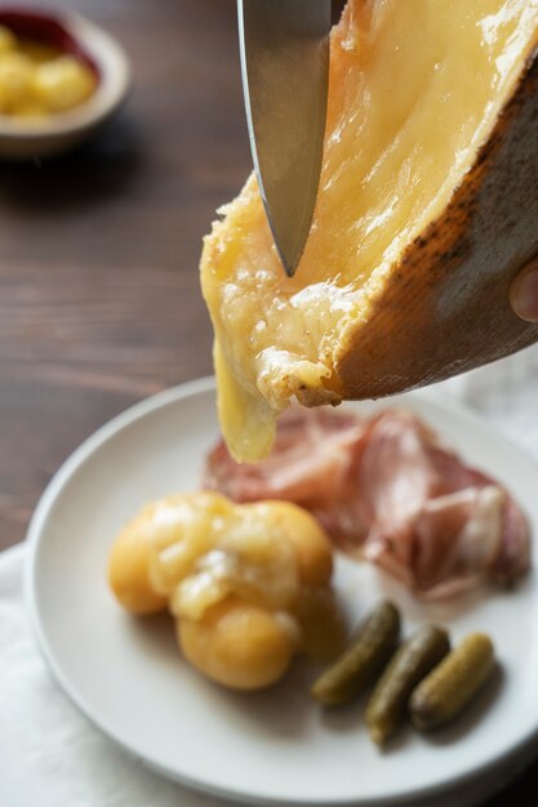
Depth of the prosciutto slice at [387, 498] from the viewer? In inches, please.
30.7
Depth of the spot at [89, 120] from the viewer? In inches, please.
38.5
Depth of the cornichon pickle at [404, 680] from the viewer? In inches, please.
27.0
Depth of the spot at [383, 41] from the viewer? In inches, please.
22.6
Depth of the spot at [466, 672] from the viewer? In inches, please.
27.1
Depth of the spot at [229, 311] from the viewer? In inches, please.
22.6
